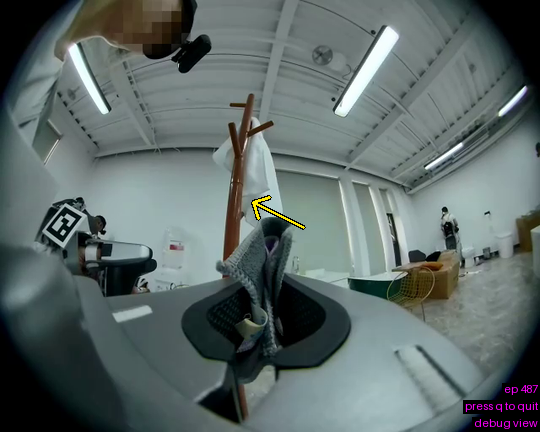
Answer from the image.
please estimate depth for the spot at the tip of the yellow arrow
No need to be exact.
About 0.3 m.

